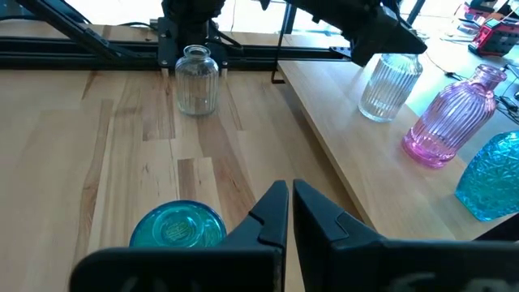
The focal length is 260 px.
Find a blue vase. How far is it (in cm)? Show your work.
Pixel: (487, 190)
Endpoints: (487, 143), (487, 220)
Size in pixels = 220 - 143 = 77 px
Physical size ≈ 8.7 cm
Distance from the camera = focal length · physical size / size in pixels = 260 · 8.7 / 77 = 29.4 cm
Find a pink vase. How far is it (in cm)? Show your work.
Pixel: (462, 108)
Endpoints: (437, 95), (475, 131)
Size in pixels = √((475 - 437)² + (131 - 95)²) = 52 px
Physical size ≈ 6.0 cm
Distance from the camera = focal length · physical size / size in pixels = 260 · 6.0 / 52 = 30.0 cm
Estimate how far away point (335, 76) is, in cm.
49.0
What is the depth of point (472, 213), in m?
0.31
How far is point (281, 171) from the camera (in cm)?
36.4
